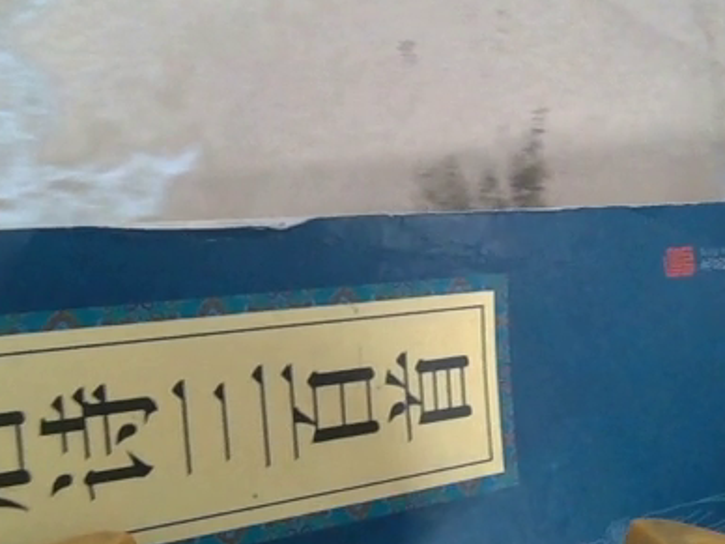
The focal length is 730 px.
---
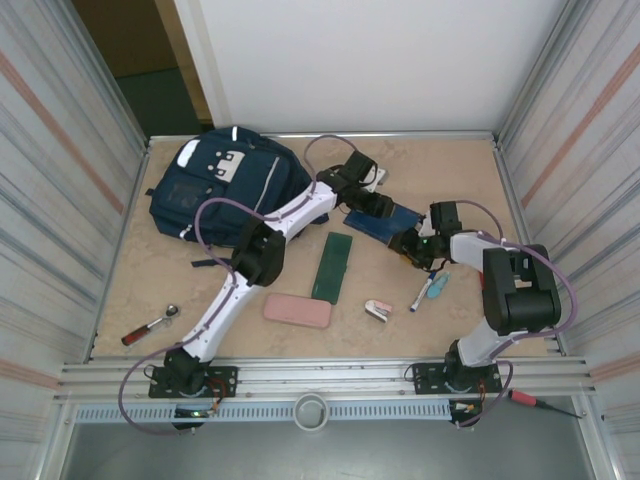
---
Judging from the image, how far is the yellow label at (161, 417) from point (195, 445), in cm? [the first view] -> Estimated: 0.6 cm.
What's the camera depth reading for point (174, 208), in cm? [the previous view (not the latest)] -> Close to 11.5 cm.
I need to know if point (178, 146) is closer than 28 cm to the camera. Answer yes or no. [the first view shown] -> Yes
